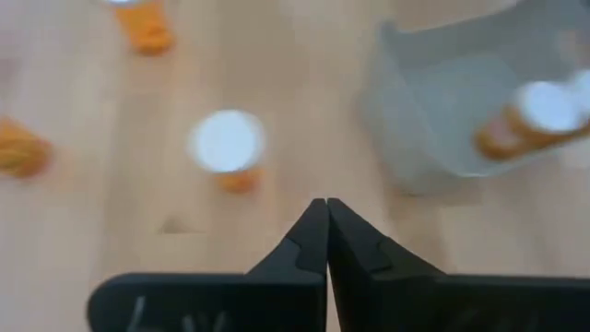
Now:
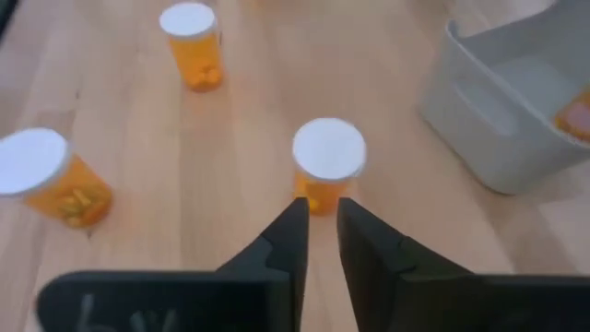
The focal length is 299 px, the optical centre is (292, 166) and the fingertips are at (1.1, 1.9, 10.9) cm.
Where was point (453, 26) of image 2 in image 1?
[387, 26]
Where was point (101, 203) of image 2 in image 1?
[39, 159]
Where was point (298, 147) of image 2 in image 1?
[199, 137]
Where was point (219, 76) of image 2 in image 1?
[166, 40]
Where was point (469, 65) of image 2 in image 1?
[393, 73]
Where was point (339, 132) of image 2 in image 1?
[236, 127]
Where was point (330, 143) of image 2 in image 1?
[228, 137]
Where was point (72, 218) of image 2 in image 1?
[9, 168]
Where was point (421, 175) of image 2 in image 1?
[337, 169]
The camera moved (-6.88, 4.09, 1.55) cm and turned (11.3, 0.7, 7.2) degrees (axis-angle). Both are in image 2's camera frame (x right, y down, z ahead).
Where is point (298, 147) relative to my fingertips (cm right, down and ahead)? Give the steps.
In image 1: (199, 137)
Lens distortion: small
With the camera's turn undone = (199, 137) rotated by (-11.3, -0.7, -7.2) degrees = (195, 208)
Disparity in x = 195 - 298 = -103 px
Pixels from centre = 195 - 292 = -97 px
Depth = (focal length * move right - pixels from centre * move ahead) / disparity = (299 * (-6.88) - (-97) * 1.55) / (-103) = (-2057.12 - (-150.35)) / (-103) = -1906.77 / (-103) = 18.5 cm
Right of the camera = (x - centre x) * depth / focal length = (298 - 292) * 18.5 / 299 = 0.4 cm
Down from the camera = (y - centre y) * depth / focal length = (147 - 166) * 18.5 / 299 = -1.2 cm
Offset = (right, down, depth) - fingertips = (0.4, -1.2, 18.5) - (1.1, 1.9, 10.9) = (-0.7, -3.1, 7.6) cm
If I closed now, would that point be between the fingertips? no
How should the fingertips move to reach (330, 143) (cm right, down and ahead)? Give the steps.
In image 1: (228, 137)
Lens distortion: small
With the camera's turn undone = (228, 137) rotated by (-11.3, -0.7, -7.2) degrees = (225, 205)
Disparity in x = 225 - 330 = -105 px
Pixels from centre = 225 - 292 = -67 px
Depth = (focal length * move right - pixels from centre * move ahead) / disparity = (299 * (-6.88) - (-67) * 1.55) / (-105) = (-2057.12 - (-103.85)) / (-105) = -1953.27 / (-105) = 18.6 cm
Right of the camera = (x - centre x) * depth / focal length = (330 - 292) * 18.6 / 299 = 2.4 cm
Down from the camera = (y - centre y) * depth / focal length = (143 - 166) * 18.6 / 299 = -1.4 cm
Offset = (right, down, depth) - fingertips = (2.4, -1.4, 18.6) - (1.1, 1.9, 10.9) = (1.3, -3.3, 7.7) cm
If I closed now, would that point be between the fingertips? no
